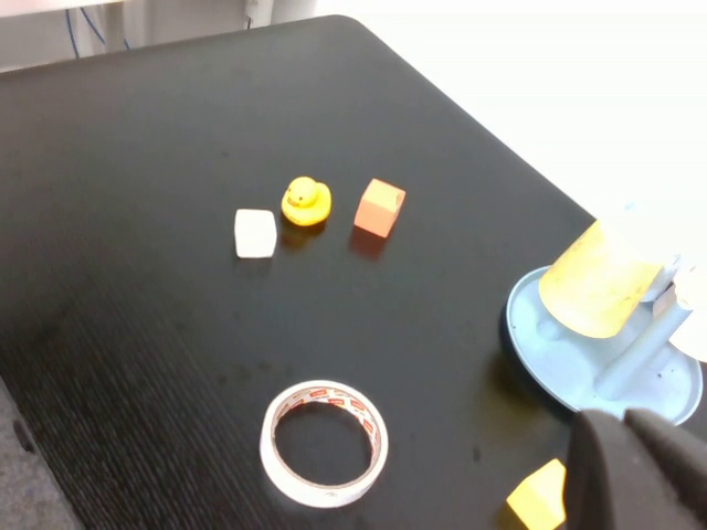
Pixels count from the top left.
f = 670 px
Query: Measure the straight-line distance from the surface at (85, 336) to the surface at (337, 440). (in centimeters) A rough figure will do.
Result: roughly 20cm
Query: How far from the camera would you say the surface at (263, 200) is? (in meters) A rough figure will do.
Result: roughly 0.63m
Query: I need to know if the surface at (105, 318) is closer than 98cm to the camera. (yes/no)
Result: yes
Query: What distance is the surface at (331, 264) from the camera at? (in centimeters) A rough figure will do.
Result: roughly 59cm
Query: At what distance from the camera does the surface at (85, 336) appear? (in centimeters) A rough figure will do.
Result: roughly 49cm
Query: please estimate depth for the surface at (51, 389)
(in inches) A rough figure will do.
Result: roughly 18in
